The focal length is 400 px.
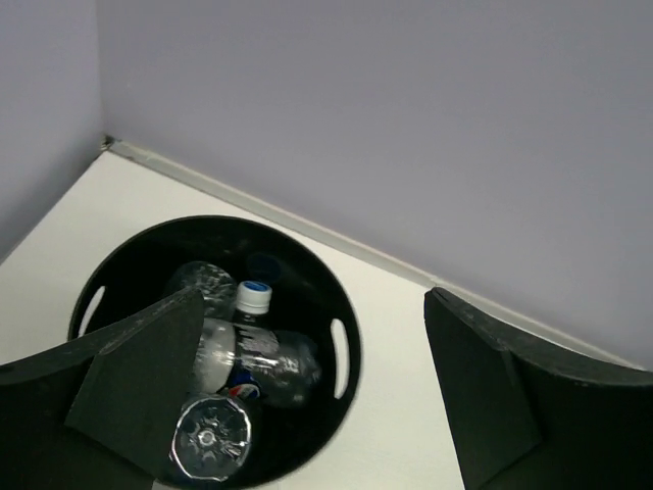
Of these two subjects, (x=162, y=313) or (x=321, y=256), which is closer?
(x=162, y=313)

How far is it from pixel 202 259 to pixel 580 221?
0.546 meters

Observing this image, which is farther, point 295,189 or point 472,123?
point 295,189

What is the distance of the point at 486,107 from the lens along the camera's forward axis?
0.490 metres

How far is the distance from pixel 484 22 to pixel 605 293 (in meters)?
0.533

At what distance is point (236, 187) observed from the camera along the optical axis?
0.678 meters

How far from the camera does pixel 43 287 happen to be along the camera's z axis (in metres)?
0.472

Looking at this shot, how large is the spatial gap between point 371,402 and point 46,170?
541mm

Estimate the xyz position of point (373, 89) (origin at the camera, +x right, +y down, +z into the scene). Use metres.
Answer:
(0.056, -0.203, 0.501)

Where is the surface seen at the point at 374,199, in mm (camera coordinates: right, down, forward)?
(73, -82, 640)

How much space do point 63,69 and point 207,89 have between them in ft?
0.552

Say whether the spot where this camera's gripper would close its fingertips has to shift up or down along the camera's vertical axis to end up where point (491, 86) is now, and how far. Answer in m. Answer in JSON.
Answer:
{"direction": "up", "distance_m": 0.211}

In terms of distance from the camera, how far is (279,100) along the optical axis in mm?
540

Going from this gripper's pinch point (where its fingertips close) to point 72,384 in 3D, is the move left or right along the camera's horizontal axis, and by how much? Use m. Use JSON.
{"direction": "left", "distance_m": 0.043}

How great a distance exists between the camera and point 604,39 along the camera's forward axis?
1.340 ft

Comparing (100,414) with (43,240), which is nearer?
(100,414)

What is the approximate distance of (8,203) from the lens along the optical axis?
0.479m

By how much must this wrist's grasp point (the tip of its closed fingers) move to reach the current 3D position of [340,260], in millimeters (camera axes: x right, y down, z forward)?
(24, 1, 531)

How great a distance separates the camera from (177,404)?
0.125 m

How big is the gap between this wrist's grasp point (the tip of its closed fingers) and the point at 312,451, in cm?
15.6

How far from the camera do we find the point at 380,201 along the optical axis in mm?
640

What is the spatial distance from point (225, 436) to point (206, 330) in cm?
8.6

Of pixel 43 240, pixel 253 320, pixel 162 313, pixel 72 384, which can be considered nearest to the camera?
pixel 72 384

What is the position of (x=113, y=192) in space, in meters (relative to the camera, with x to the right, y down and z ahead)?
(-0.318, -0.086, 0.585)

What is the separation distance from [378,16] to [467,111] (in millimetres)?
159

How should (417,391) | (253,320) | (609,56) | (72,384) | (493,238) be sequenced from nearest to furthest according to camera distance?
(72,384) → (253,320) → (609,56) → (417,391) → (493,238)

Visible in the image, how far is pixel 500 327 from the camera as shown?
0.102 m
